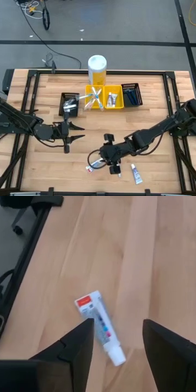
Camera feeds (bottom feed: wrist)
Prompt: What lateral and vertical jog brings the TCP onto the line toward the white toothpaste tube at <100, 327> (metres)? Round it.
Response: left 0.02 m and down 0.06 m

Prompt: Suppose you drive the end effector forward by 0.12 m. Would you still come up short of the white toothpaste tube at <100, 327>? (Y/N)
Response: N

